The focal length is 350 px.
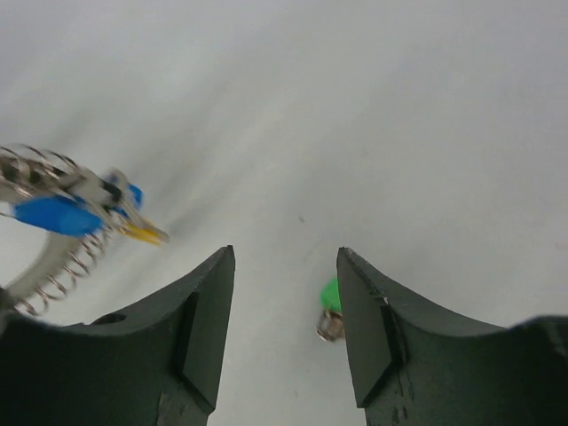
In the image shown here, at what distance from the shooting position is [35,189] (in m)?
0.184

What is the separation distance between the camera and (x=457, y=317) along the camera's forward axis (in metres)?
0.076

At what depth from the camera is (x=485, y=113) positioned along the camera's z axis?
31.4 centimetres

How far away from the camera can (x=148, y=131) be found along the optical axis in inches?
14.33

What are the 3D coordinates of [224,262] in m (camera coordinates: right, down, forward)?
(-0.023, 0.017, 0.128)

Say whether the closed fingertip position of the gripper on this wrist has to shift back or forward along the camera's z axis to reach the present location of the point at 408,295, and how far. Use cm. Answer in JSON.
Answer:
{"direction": "back", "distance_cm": 5.8}

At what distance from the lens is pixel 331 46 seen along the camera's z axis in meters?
0.357

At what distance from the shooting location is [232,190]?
33.2cm

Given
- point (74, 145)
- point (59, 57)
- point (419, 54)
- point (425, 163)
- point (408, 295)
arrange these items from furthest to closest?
point (59, 57)
point (74, 145)
point (419, 54)
point (425, 163)
point (408, 295)

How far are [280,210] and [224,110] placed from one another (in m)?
0.125

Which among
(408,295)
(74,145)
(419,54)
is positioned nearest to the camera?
(408,295)

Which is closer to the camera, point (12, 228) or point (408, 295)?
point (408, 295)

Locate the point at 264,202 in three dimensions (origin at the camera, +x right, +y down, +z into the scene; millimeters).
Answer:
(-22, -11, 324)

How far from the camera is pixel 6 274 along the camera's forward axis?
1.135 ft

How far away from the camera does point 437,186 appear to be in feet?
0.994

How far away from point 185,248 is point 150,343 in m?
0.271

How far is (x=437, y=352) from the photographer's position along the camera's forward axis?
0.167 feet

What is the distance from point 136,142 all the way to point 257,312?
218 millimetres

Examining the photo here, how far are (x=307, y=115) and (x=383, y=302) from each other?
0.920 ft

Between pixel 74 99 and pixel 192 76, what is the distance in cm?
14.2

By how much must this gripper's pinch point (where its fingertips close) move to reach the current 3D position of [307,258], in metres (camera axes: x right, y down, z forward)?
(0.018, 0.021, 0.155)

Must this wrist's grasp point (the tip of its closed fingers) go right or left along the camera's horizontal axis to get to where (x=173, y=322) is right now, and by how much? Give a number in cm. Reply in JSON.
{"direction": "left", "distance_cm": 2.4}

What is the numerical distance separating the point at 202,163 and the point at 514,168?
0.932 ft

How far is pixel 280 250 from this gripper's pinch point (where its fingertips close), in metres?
0.160

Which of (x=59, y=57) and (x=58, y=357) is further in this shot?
(x=59, y=57)

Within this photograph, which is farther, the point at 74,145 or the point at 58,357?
the point at 74,145

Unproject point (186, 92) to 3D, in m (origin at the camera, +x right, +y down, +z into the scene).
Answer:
(-0.108, -0.131, 0.370)
